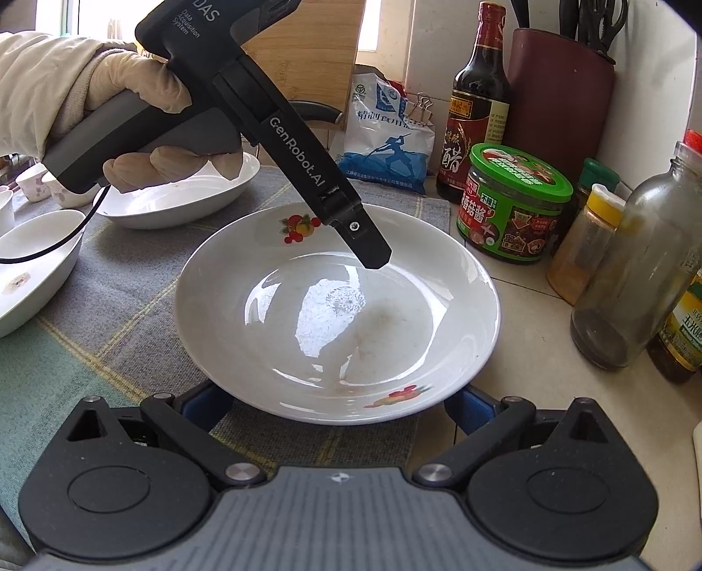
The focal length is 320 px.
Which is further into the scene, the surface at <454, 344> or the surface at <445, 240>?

The surface at <445, 240>

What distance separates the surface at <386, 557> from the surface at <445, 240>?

20.4 centimeters

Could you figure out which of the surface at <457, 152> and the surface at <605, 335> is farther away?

The surface at <457, 152>

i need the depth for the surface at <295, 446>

13.6 centimeters

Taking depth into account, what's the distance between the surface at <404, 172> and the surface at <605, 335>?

26.2 centimeters

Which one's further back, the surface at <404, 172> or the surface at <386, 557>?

The surface at <404, 172>

